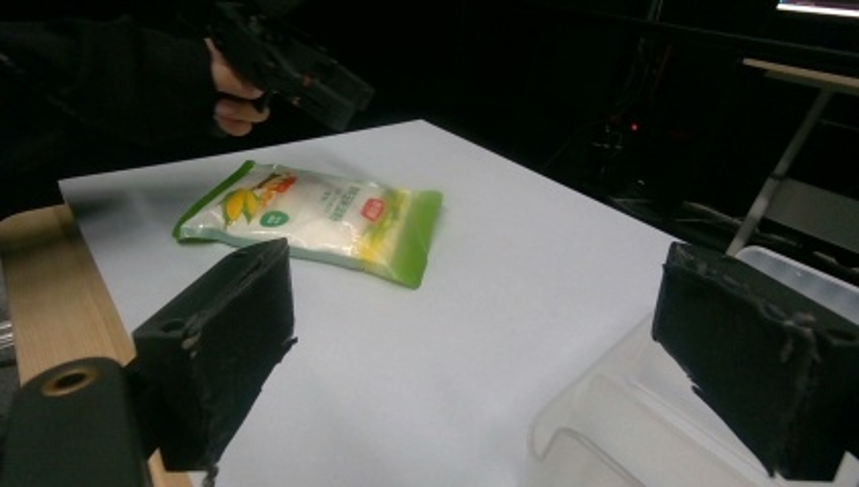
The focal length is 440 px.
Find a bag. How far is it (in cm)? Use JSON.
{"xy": [315, 218], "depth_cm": 40.1}
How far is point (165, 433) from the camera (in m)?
0.065
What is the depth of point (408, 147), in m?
0.651
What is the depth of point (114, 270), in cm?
35.5
